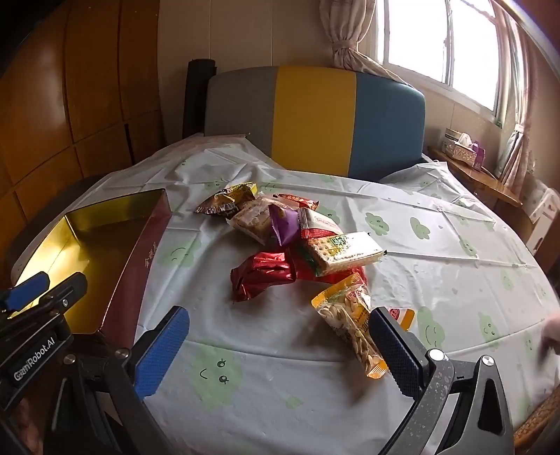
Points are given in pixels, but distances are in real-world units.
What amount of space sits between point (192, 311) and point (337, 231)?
0.205 meters

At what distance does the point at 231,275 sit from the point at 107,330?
0.494 ft

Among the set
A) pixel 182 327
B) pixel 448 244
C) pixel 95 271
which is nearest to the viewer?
pixel 182 327

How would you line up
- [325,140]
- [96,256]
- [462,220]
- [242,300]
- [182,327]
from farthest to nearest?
1. [325,140]
2. [462,220]
3. [96,256]
4. [242,300]
5. [182,327]

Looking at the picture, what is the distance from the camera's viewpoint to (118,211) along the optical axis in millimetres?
321

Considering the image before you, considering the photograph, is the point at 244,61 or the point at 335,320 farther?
the point at 244,61

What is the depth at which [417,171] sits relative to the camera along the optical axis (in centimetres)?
77.1

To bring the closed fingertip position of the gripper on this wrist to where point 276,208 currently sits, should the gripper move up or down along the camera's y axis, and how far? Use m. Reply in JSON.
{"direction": "up", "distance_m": 0.080}

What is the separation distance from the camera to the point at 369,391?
0.472ft

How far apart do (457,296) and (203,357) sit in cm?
33.2

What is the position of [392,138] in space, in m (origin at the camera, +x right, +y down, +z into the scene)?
(0.531, -0.496, 0.815)

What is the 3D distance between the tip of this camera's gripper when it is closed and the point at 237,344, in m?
0.085

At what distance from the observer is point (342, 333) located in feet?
0.605

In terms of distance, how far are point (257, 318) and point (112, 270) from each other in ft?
0.736

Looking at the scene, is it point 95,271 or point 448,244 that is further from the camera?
point 448,244

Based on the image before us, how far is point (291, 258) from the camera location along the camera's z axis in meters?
0.229

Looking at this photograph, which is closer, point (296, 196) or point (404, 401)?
point (404, 401)

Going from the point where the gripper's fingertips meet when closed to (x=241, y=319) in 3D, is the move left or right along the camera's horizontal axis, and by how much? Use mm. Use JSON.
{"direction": "left", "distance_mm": 38}

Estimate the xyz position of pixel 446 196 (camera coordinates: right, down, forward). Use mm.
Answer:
(597, -168, 579)

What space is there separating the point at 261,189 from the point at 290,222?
179mm

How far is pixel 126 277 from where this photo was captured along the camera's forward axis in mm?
176

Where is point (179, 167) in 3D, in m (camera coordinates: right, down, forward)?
(-0.257, -0.201, 0.493)

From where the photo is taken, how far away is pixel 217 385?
0.148 metres

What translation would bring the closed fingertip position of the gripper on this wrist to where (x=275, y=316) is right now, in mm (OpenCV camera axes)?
(-4, 36, 78)

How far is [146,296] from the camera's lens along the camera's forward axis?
8.43 inches

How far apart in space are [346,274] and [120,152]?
4.349 ft

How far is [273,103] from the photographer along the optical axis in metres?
0.852
